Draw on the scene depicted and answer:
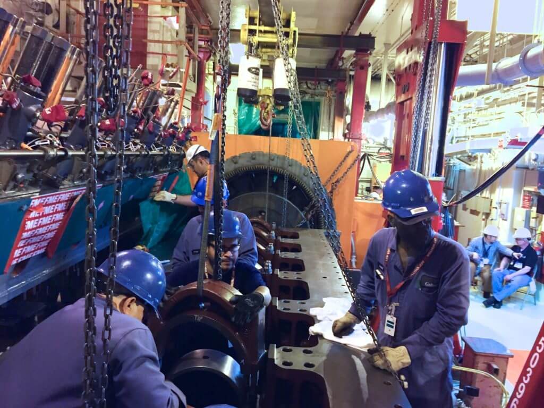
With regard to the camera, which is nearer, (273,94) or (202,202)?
(202,202)

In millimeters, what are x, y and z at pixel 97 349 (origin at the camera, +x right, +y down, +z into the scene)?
(-565, 470, 1279)

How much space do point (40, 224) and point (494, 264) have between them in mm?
7816

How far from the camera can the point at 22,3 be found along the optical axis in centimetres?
580

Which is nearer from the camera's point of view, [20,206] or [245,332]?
[245,332]

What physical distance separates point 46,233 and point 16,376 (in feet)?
6.99

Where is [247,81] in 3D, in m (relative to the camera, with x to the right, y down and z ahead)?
(-0.25, -1.25, 4.02)

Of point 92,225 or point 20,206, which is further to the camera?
point 20,206

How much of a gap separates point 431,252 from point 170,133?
3831 mm

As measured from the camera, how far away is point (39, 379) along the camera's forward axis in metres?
1.23

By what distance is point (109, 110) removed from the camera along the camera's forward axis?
122 centimetres

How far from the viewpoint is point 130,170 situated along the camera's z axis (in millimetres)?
4301

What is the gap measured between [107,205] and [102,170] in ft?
2.43

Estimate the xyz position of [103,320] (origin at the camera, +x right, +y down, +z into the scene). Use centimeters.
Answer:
(-58, 40, 136)

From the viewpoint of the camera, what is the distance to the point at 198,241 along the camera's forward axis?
3146mm

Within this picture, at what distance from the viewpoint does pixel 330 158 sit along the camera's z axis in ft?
17.8

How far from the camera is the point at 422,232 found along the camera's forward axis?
227 cm

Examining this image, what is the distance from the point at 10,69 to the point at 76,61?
0.56 m

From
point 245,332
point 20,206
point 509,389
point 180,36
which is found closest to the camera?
point 245,332

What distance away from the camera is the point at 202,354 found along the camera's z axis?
5.93 feet

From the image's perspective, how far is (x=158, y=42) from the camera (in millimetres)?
5902

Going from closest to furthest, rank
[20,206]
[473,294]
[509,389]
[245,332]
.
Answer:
[245,332] → [20,206] → [509,389] → [473,294]

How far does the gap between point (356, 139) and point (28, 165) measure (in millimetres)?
7131
